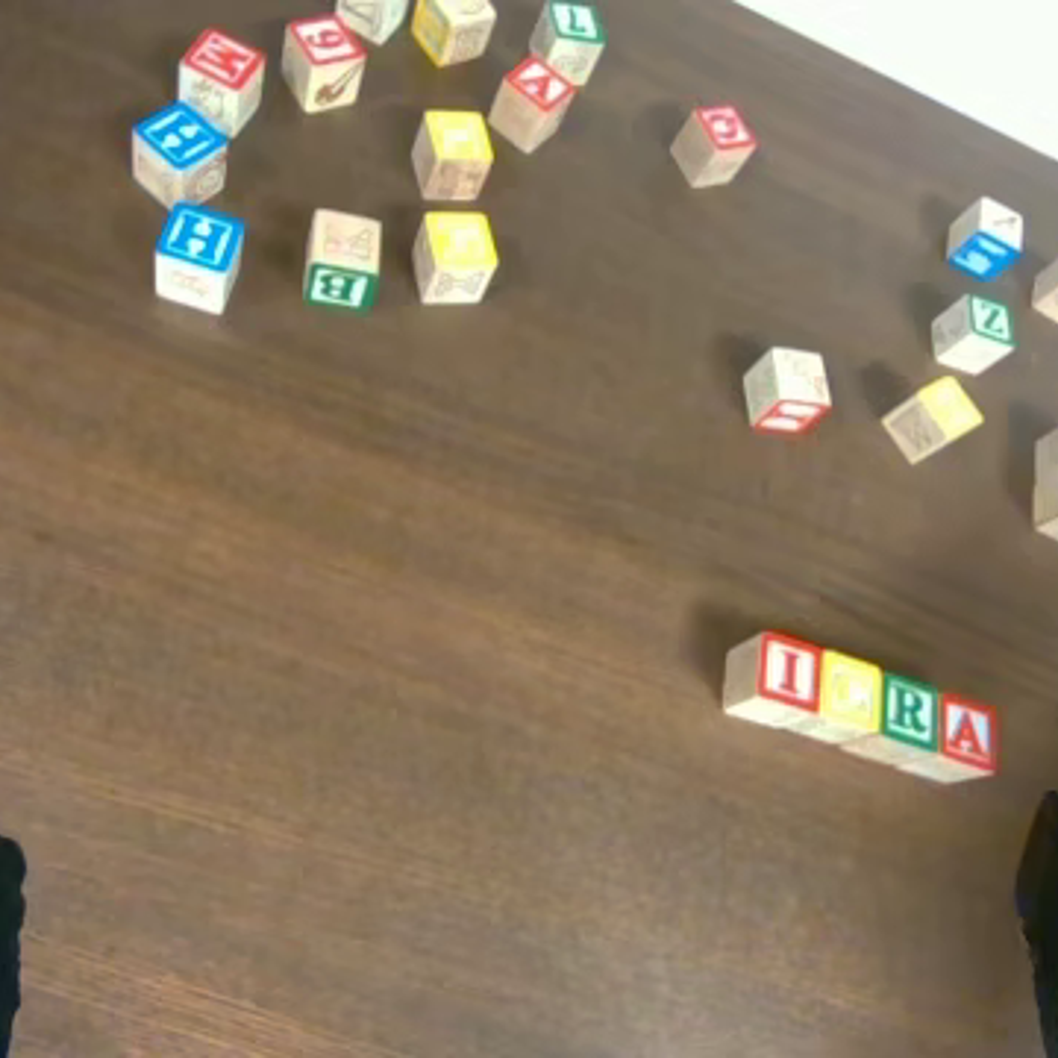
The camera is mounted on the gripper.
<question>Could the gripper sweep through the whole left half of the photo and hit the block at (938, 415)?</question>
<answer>no</answer>
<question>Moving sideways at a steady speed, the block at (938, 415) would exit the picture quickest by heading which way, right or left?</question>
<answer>right</answer>
